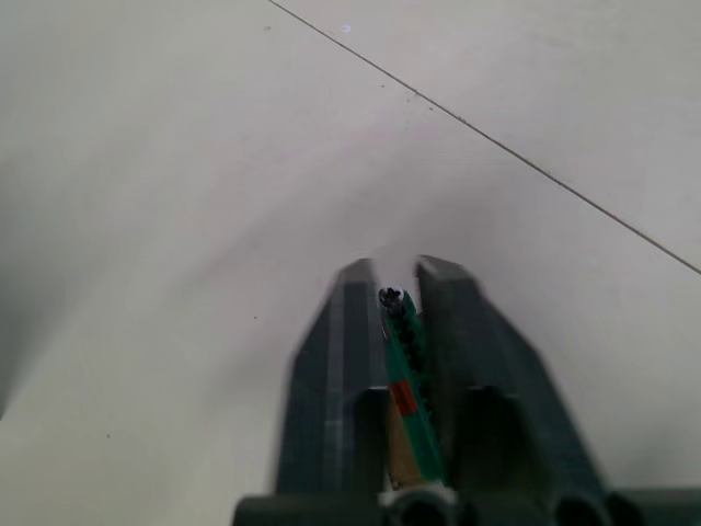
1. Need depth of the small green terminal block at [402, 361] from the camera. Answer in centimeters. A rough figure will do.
Close to 9 cm.
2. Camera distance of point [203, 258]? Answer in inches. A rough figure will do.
6 in or so.
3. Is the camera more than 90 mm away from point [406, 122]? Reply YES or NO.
YES
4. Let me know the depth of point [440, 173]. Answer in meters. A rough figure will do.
Around 0.15 m.
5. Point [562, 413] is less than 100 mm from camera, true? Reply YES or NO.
YES
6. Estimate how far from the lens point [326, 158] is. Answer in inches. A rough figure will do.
6 in, roughly.
